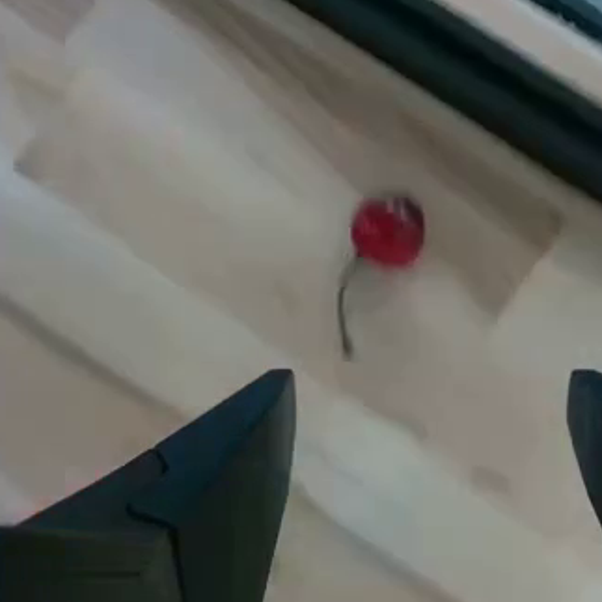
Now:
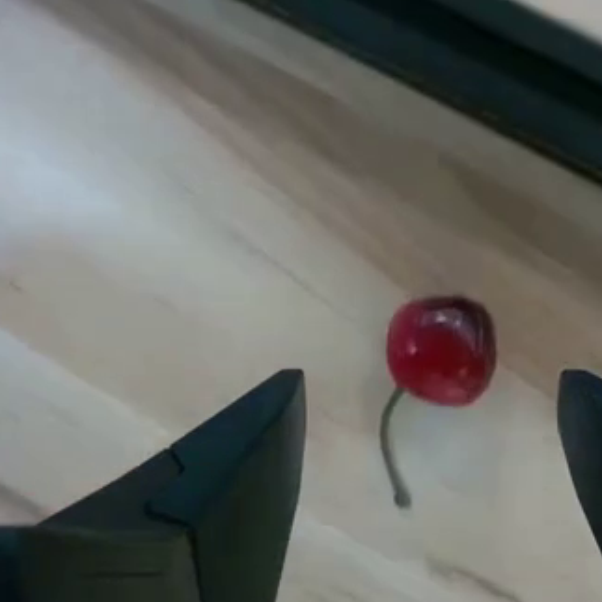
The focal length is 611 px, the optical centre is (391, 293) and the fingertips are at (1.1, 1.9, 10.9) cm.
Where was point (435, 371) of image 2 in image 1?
[384, 238]
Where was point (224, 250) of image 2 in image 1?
[240, 158]
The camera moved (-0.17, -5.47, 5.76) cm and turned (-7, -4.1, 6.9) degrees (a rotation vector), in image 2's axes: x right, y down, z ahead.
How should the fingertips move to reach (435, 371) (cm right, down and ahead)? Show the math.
Same point in image 1: (384, 238)
Lens distortion: small
Corrected for the turn = (384, 238) rotated by (7, 4.1, -6.9) degrees = (417, 160)
Parallax in y = 160 - 371 = -211 px
Pixels from centre = 160 - 293 = -133 px
Depth = (focal length * move down - pixels from centre * move ahead) / parallax = (611 * (-5.47) - (-133) * 5.76) / (-211) = (-3342.17 - (-766.08)) / (-211) = -2576.09 / (-211) = 12.2 cm
Right of the camera = (x - centre x) * depth / focal length = (435 - 391) * 12.2 / 611 = 0.9 cm
Down from the camera = (y - centre y) * depth / focal length = (371 - 293) * 12.2 / 611 = 1.6 cm
From the fingertips = (right, down, depth) - fingertips = (0.9, 1.6, 12.2) - (1.1, 1.9, 10.9) = (-0.2, -0.3, 1.3) cm
If I closed now, would that point be between the fingertips? maybe
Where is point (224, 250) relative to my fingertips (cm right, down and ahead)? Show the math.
Same point in image 1: (240, 158)
Lens distortion: small
Corrected for the turn = (240, 158) rotated by (7, 4.1, -6.9) degrees = (262, 97)
Parallax in y = 97 - 250 = -153 px
Pixels from centre = 97 - 293 = -196 px
Depth = (focal length * move down - pixels from centre * move ahead) / parallax = (611 * (-5.47) - (-196) * 5.76) / (-153) = (-3342.17 - (-1128.96)) / (-153) = -2213.21 / (-153) = 14.5 cm
Right of the camera = (x - centre x) * depth / focal length = (224 - 391) * 14.5 / 611 = -4.0 cm
Down from the camera = (y - centre y) * depth / focal length = (250 - 293) * 14.5 / 611 = -1.0 cm
From the fingertips = (right, down, depth) - fingertips = (-4.0, -1.0, 14.5) - (1.1, 1.9, 10.9) = (-5.1, -2.9, 3.6) cm
If I closed now, would that point be between the fingertips? no
